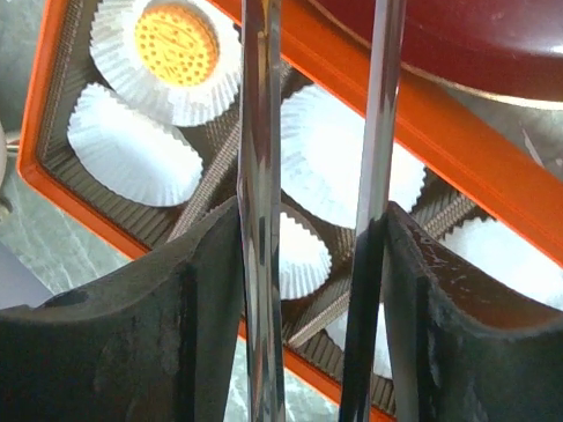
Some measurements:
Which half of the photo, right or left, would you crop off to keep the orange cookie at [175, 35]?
right
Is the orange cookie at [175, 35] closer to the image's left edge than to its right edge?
yes
